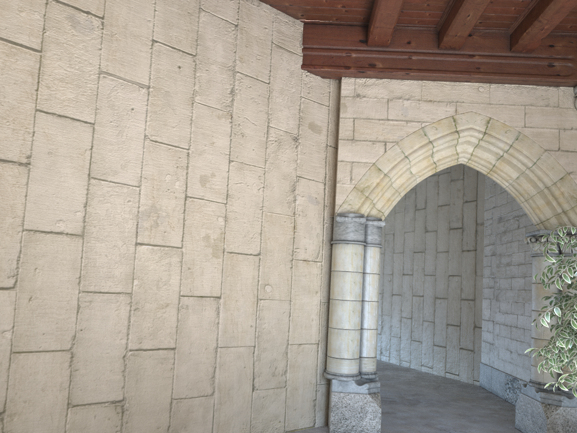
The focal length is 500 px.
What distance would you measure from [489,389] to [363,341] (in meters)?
2.84

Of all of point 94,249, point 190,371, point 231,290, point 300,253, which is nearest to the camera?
point 94,249

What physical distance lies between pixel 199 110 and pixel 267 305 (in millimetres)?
1523

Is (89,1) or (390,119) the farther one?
(390,119)

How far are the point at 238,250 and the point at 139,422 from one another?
1325mm

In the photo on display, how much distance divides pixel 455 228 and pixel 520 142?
3012mm

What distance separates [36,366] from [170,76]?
199cm

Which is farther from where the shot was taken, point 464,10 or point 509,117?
point 509,117

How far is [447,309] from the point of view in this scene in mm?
7062

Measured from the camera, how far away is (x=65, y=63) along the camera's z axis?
2.93m

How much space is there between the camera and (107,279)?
3046 mm

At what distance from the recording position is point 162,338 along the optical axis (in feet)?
10.7

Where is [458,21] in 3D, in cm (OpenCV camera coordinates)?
(126, -161, 368)

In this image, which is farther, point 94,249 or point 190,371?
point 190,371

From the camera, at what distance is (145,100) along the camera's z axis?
10.6 feet

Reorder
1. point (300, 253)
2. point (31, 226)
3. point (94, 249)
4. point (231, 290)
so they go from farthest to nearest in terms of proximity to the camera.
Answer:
point (300, 253)
point (231, 290)
point (94, 249)
point (31, 226)

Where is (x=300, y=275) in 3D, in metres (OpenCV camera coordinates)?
(0.09, 0.29, 4.05)

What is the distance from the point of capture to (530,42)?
391 cm

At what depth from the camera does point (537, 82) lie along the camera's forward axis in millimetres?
4131

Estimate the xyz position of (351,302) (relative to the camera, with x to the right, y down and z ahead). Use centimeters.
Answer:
(51, 50, 402)

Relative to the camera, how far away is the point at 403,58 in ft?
13.5

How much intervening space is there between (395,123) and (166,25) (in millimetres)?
1969

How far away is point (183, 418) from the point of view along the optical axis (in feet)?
11.0
